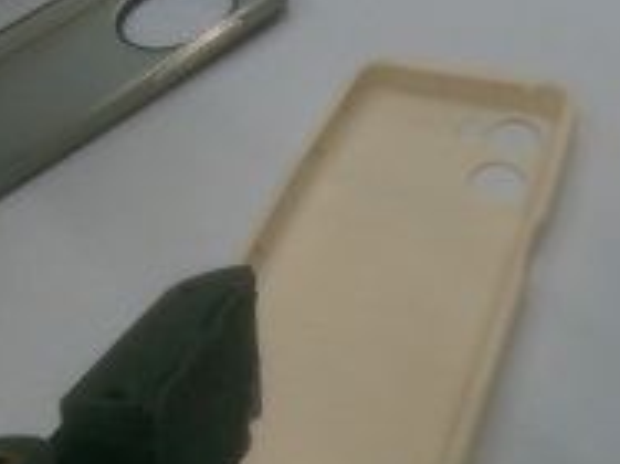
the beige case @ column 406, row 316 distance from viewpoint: 0.204 m
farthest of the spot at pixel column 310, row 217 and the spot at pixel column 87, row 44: the spot at pixel column 87, row 44
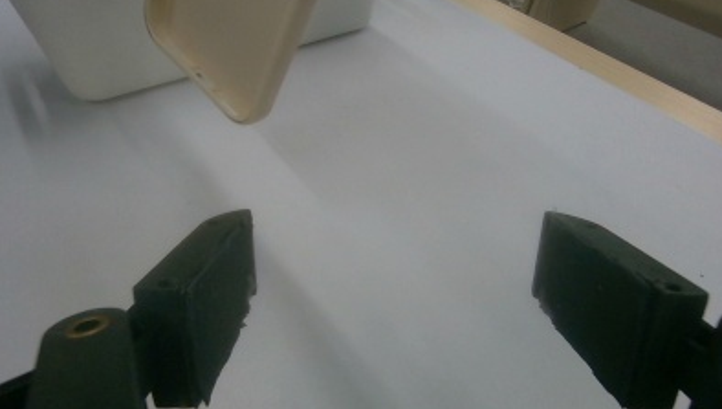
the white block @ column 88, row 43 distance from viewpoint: 0.256 m
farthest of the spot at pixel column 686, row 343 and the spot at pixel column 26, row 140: the spot at pixel column 26, row 140
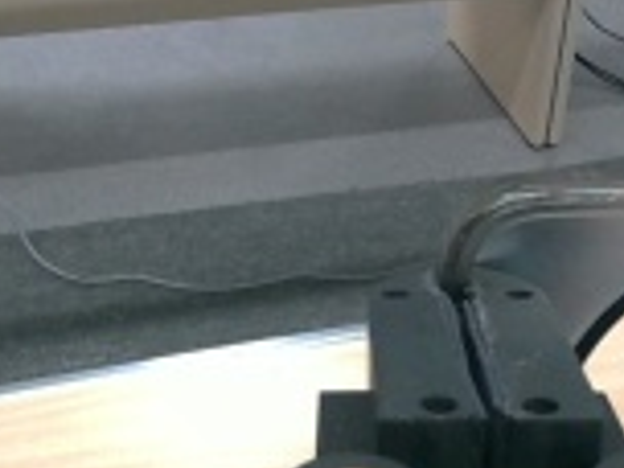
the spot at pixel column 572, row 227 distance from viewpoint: 0.120 m
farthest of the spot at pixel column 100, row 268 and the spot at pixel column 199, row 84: the spot at pixel column 199, row 84
